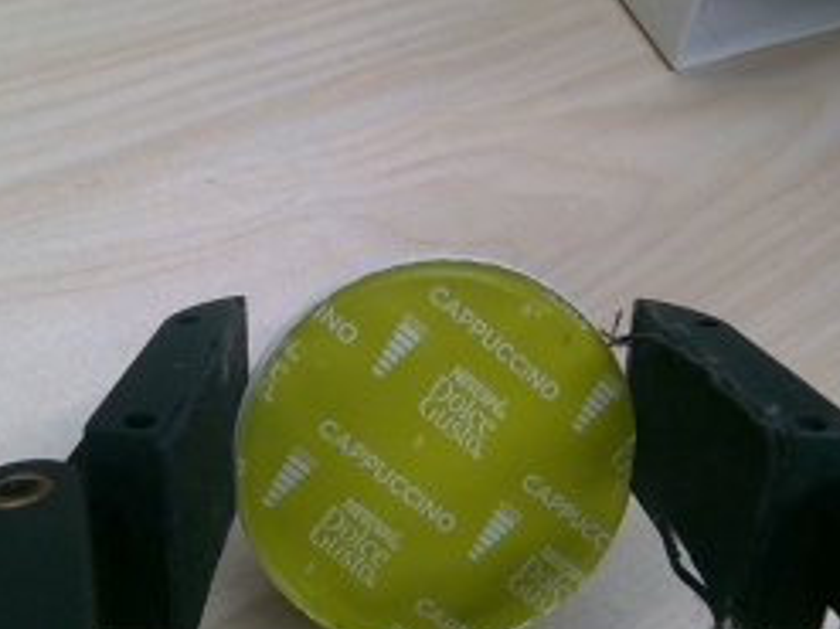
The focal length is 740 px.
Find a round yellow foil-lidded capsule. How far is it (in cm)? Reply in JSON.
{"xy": [433, 419], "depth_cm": 8.5}
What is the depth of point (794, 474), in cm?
6.8
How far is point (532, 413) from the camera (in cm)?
8.7
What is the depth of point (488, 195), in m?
0.16
